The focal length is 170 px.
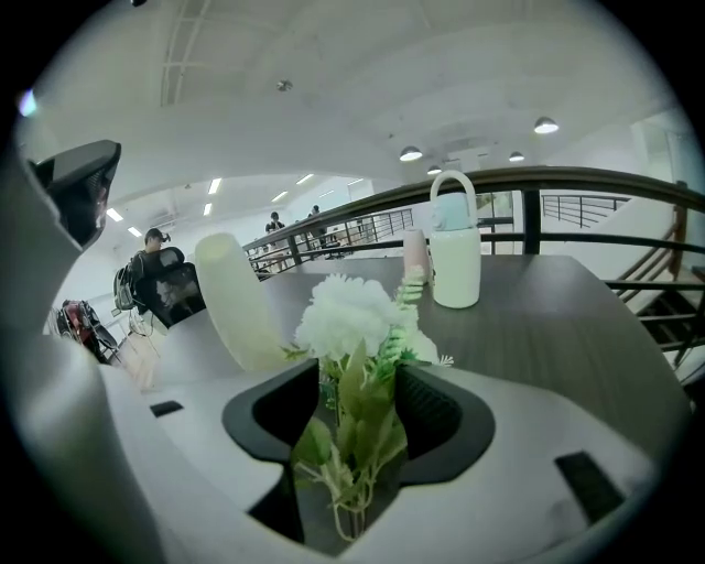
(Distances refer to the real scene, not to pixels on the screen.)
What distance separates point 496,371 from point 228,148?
3.383 metres

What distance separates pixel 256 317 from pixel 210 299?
2.16 inches

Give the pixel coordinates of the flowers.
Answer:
(350,321)

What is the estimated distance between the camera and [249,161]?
210.9 centimetres

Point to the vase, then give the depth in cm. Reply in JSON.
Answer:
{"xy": [238, 296], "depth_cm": 15.9}

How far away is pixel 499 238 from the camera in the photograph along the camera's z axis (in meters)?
0.502

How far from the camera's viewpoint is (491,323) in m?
0.197

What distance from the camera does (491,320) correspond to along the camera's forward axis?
20.3cm

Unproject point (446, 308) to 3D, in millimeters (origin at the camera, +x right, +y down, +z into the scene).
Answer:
(171, 54, 277)

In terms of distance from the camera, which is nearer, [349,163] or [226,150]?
[226,150]

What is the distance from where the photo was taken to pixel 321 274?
2.402 ft

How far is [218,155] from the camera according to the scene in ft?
5.637

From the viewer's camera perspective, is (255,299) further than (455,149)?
No

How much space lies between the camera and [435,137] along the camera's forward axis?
13.259 feet

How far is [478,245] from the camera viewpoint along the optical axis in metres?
0.225

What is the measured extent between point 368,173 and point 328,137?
5.599 ft

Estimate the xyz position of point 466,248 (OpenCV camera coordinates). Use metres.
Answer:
(0.174, -0.047, 0.223)

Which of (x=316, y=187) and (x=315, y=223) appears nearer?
(x=315, y=223)

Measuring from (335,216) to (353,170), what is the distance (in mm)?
4016
